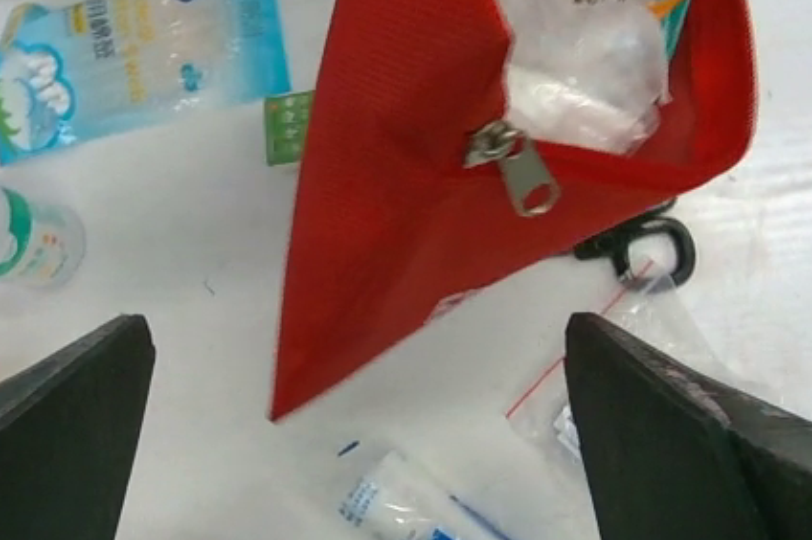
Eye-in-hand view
Q1. If the red pouch and the blue-green packet located at (x=152, y=52) swapped places, which way would the red pouch have to move across the image, left or right?
A1. Left

Q2. If this photo were mirrored by mistake, on which side of the blue-green packet located at (x=152, y=52) would the red pouch appear, right or left?
A2. Left

Q3. If you spun the picture half a turn, which of the blue-green packet located at (x=152, y=52) or the red pouch would sit higher in the frame?
A3. The red pouch

Q4. By the rule that equal-sized things look smaller with distance, which of two equal-sized objects at these positions would seem smallest, the red pouch or the blue-green packet located at (x=152, y=52)?
A4. The blue-green packet

